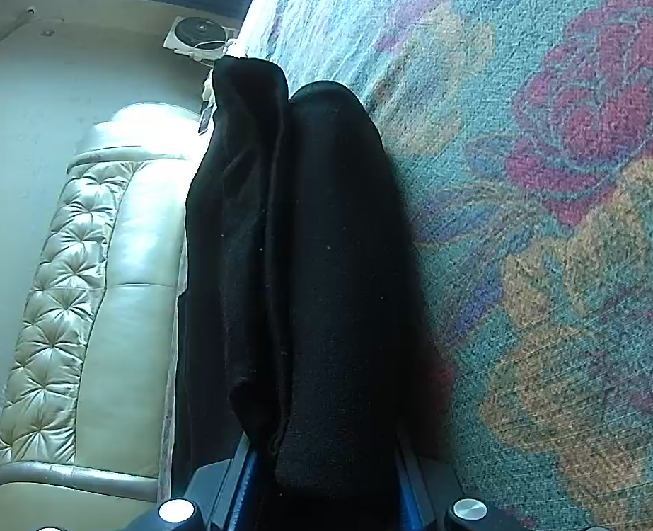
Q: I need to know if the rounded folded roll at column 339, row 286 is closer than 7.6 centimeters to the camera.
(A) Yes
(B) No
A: (B)
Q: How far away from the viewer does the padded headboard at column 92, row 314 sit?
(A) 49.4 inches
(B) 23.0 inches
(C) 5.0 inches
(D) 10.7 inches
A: (A)
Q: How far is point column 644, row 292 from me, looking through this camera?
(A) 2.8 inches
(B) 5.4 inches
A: (A)
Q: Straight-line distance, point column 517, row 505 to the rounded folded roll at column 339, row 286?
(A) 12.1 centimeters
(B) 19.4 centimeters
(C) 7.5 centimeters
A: (C)
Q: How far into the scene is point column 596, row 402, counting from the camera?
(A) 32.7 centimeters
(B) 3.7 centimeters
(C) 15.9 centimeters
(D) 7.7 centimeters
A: (D)
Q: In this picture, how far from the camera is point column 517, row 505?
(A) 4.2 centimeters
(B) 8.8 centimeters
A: (B)
